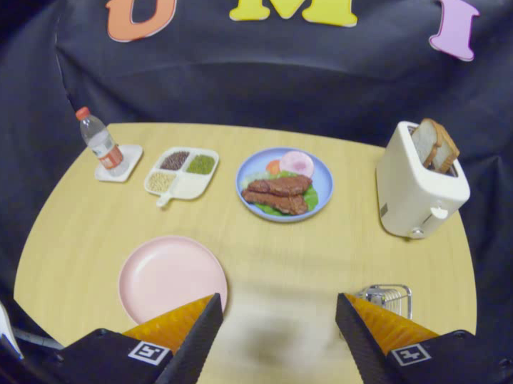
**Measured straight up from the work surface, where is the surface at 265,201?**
Approx. 29 millimeters

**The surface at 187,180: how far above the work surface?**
Approx. 19 millimeters

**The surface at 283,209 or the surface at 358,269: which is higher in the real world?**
The surface at 283,209

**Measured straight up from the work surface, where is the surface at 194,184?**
Approx. 17 millimeters

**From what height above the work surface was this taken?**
Approx. 398 millimeters

